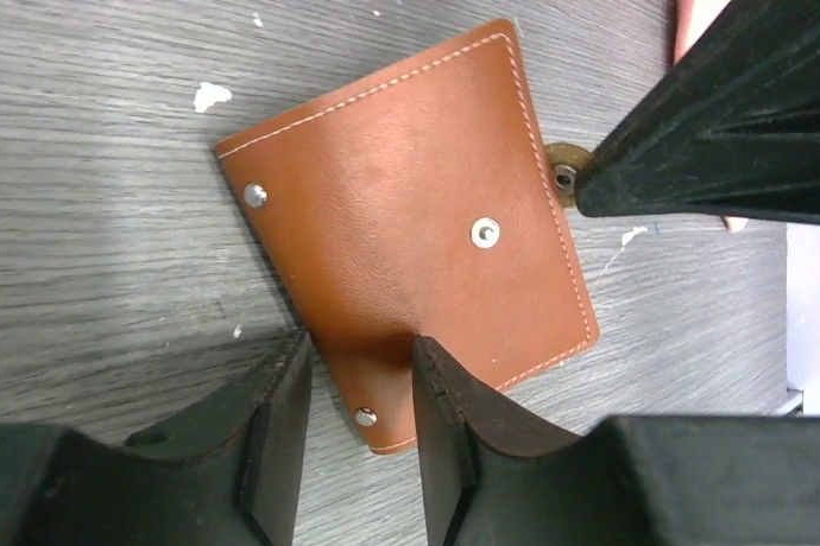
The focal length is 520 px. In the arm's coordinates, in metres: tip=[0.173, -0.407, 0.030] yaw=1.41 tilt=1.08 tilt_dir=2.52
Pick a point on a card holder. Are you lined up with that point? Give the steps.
Card holder: pixel (411, 249)
Spot straight below the gripper: (359, 349)
Gap right in the picture ≈ 0.005 m
Gap up in the picture ≈ 0.028 m
Picture right, in the arm's axes = (cos(yaw), sin(yaw)) = (cos(1.41), sin(1.41)) = (0.160, 0.987)
Picture up, in the arm's axes = (-sin(yaw), cos(yaw)) = (-0.987, 0.160)
Move = gap right × picture right + gap up × picture up = 0.005 × (0.160, 0.987) + 0.028 × (-0.987, 0.160) = (-0.027, 0.009) m
Goal = tip + move = (0.173, -0.407) + (-0.027, 0.009) = (0.146, -0.398) m
Length of the move = √((-0.027)² + 0.009²) = 0.028 m
Lined up (within 0.02 m)? 0.028 ≥ 0.02, so no
